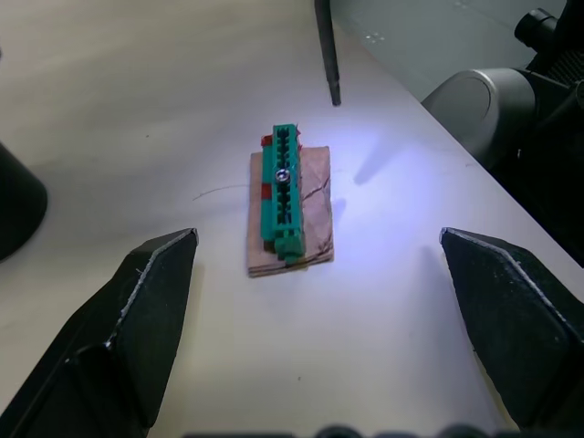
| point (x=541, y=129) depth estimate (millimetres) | 248 |
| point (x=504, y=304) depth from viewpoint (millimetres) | 72 |
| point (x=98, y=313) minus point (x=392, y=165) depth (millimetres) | -67 |
